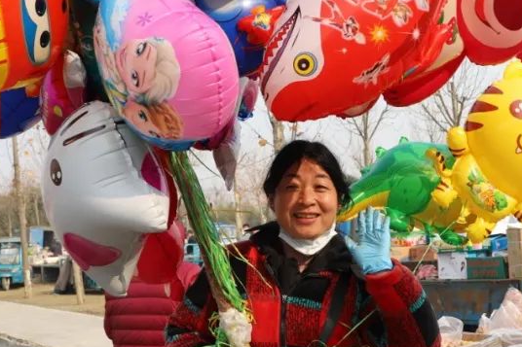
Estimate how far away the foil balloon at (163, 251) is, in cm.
225.4
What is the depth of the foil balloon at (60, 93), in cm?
219.7
